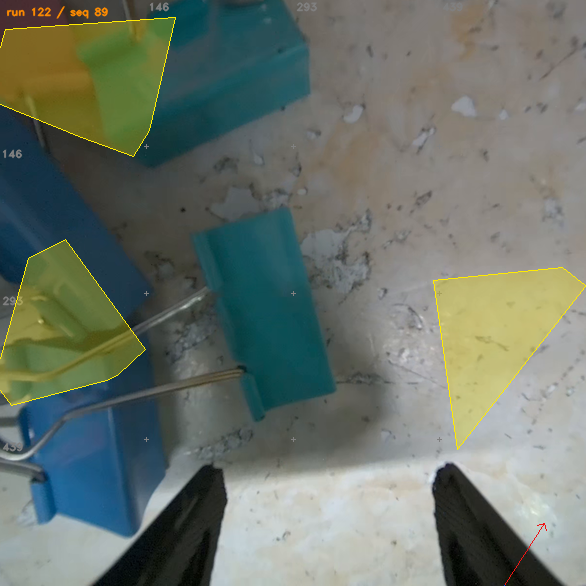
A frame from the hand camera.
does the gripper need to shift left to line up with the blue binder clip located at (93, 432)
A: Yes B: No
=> A: Yes
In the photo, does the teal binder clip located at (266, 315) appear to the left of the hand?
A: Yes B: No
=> A: Yes
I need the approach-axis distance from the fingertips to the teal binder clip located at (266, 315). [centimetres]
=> 2.0 cm
